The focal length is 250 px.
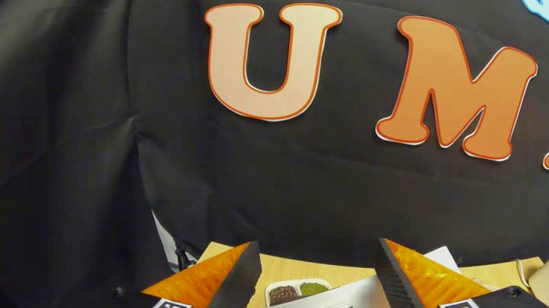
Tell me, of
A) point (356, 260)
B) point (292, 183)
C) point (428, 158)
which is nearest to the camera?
point (428, 158)

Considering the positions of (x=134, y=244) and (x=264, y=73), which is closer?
(x=264, y=73)

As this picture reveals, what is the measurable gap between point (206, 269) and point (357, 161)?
467 mm

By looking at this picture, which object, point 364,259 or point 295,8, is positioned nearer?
point 295,8

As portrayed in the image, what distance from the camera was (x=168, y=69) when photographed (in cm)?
60.3

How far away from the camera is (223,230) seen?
81.3 cm

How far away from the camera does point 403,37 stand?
0.38 m

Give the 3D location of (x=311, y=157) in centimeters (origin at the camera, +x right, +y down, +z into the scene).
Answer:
(8.5, 0.8, 55.7)

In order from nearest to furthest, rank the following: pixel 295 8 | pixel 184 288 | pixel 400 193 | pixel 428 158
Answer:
pixel 184 288 → pixel 295 8 → pixel 428 158 → pixel 400 193

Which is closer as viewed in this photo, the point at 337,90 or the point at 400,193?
the point at 337,90

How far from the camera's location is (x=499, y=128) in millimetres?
374

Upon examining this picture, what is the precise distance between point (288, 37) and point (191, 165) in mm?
525

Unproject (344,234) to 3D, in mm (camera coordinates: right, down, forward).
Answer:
(185, 256, 626)

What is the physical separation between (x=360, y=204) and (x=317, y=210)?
0.377ft

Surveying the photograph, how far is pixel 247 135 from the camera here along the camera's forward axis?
23.62 inches

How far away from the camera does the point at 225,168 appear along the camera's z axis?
67.4 cm

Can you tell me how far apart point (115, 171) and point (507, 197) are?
1.11m

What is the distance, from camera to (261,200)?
2.213 ft

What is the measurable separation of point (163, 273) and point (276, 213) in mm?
656

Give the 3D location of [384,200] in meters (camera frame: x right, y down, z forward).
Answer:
(0.263, 0.132, 0.541)

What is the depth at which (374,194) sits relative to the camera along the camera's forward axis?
0.54 metres

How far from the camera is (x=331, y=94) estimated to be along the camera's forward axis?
1.578ft

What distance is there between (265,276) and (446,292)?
554 millimetres
